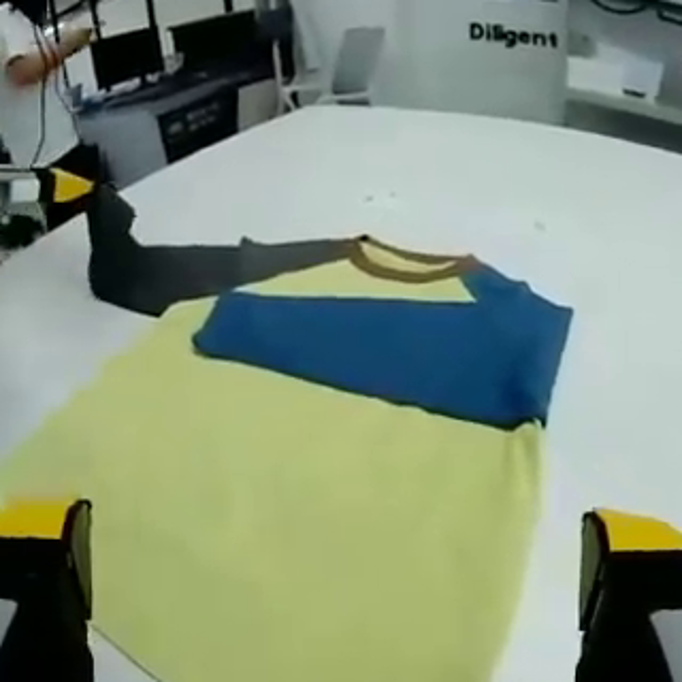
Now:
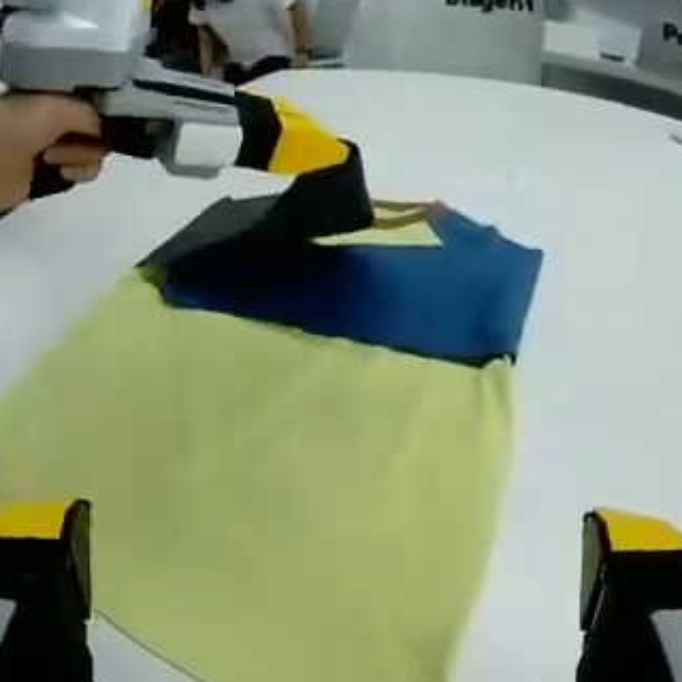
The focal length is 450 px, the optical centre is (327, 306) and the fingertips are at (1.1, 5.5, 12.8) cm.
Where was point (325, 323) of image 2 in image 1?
[357, 379]
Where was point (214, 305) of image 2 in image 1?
[247, 357]
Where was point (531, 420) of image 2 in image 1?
[558, 483]
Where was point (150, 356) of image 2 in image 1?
[182, 406]
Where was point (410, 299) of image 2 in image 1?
[442, 358]
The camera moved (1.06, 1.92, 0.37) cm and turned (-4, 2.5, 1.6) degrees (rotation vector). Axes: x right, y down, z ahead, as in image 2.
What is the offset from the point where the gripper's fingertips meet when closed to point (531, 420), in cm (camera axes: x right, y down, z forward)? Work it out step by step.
In image 1: (558, 483)
Lens distortion: too large to triangulate
Depth by eye ≈ 24.8 cm
Right of the camera ≈ 12.4 cm
Down from the camera ≈ 7.0 cm
Offset = (right, down, depth) - fingertips = (12.4, 7.0, 24.8) - (1.1, 5.5, 12.8) = (11.3, 1.5, 12.0) cm
Is that point where the fingertips would close? no
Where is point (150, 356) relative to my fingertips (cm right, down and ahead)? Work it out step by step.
In image 1: (182, 406)
Lens distortion: too large to triangulate
Depth by eye ≈ 31.9 cm
Right of the camera ≈ -13.3 cm
Down from the camera ≈ 3.8 cm
Offset = (right, down, depth) - fingertips = (-13.3, 3.8, 31.9) - (1.1, 5.5, 12.8) = (-14.4, -1.7, 19.1) cm
Is that point where the fingertips would close? no
